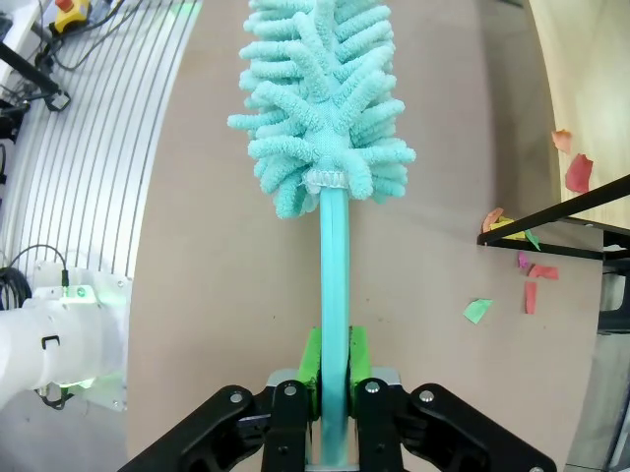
Compute the depth of pixel [300, 258] in camera coordinates. Tell me briefly. About 387 millimeters.
Between pixel [551, 341] and pixel [29, 236], what's closest to the camera? Tell me briefly. That's pixel [551, 341].
Give me the range from the camera to pixel [470, 106]. Tell me briefly. Depth: 366 millimeters.
Which one is farther, camera-wise: pixel [228, 173] or pixel [539, 368]? Tell me briefly. Pixel [228, 173] is further.
Depth estimate for pixel [457, 256], please. Tell me briefly. About 354 millimeters.
Give me the direct distance from pixel [470, 106] to pixel [29, 236]. Tell me briefly. approx 827 millimeters
